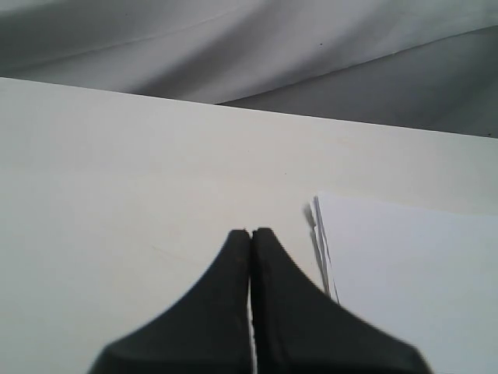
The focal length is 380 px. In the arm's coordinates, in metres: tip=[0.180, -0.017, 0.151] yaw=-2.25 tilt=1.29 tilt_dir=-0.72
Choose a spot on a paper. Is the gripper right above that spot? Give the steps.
Paper: at (412, 273)
Spot straight below the gripper: below the image
Offset right in the image ≈ 0.189 m
Offset up in the image ≈ 0.167 m
Image right, in the arm's axes = (cos(yaw), sin(yaw)) = (cos(-2.25), sin(-2.25)) = (-0.628, -0.778)
Image up, in the arm's axes = (-sin(yaw), cos(yaw)) = (0.778, -0.628)
Move = offset right × image right + offset up × image up = 0.189 × (-0.628, -0.778) + 0.167 × (0.778, -0.628) = (0.011, -0.252) m
New position = tip + move = (0.180, -0.017) + (0.011, -0.252) = (0.191, -0.269) m
Length of the move = √(0.011² + (-0.252)²) = 0.252 m
Lined up (within 0.02 m)? 0.252 ≥ 0.02, so no
